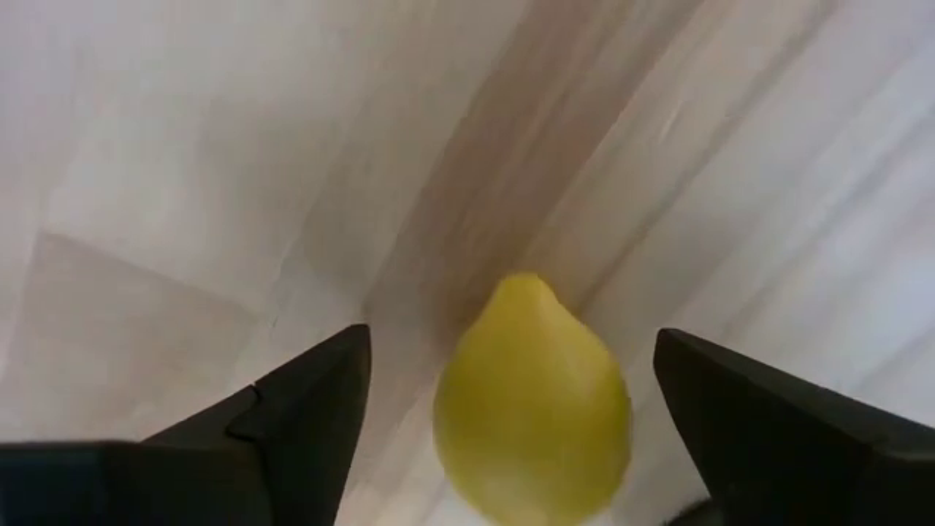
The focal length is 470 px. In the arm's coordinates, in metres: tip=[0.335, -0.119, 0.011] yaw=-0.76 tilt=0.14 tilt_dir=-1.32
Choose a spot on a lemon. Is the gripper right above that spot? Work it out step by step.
Lemon: at (533, 401)
Going straight down, the gripper lands at: (509, 345)
Gap right in the image: about 0.001 m
Gap up in the image: about 0.001 m
Image right, in the arm's axes = (cos(yaw), sin(yaw)) = (cos(-0.76), sin(-0.76)) = (0.725, -0.689)
Image up, in the arm's axes = (-sin(yaw), cos(yaw)) = (0.689, 0.725)
Move = gap right * image right + gap up * image up = 0.001 * (0.725, -0.689) + 0.001 * (0.689, 0.725) = (0.001, 0.000) m
Goal = tip + move = (0.335, -0.119) + (0.001, 0.000) = (0.336, -0.119) m
Distance to move = sqrt(0.001^2 + 0.000^2) = 0.001 m
Lined up (within 0.02 m)? 0.001 < 0.02, so yes
